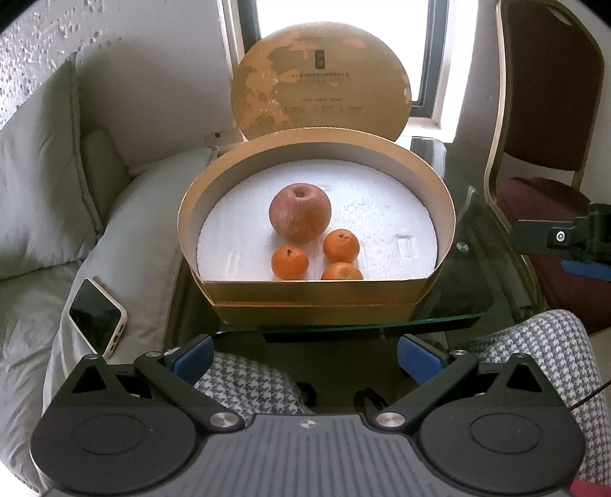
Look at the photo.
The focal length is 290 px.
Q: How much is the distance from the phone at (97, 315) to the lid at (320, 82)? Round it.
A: 23 inches
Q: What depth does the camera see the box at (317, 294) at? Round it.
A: 11 inches
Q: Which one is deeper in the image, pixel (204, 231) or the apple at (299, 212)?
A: pixel (204, 231)
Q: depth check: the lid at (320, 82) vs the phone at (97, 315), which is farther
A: the lid
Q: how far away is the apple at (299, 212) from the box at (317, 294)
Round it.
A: 5 inches
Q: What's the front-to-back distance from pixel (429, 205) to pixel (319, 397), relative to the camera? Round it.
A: 8 inches
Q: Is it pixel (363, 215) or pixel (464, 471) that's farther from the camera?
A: pixel (363, 215)
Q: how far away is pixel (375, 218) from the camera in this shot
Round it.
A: 16 inches
